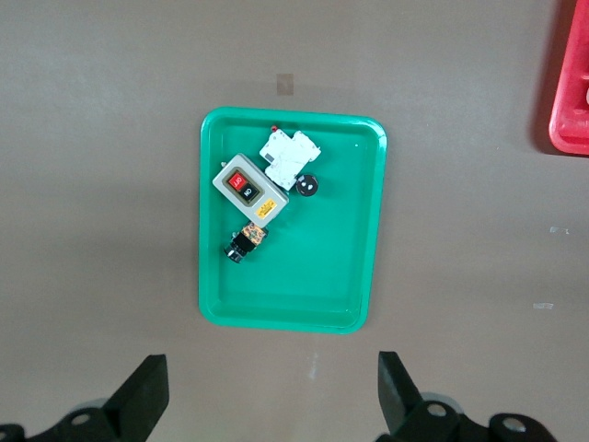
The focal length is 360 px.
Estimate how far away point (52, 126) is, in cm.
53.1
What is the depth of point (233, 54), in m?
0.504
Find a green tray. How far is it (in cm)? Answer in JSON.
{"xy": [306, 281], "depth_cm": 57.5}
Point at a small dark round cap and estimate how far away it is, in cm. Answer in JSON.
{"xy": [307, 184], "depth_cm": 49.3}
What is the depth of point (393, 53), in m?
0.500
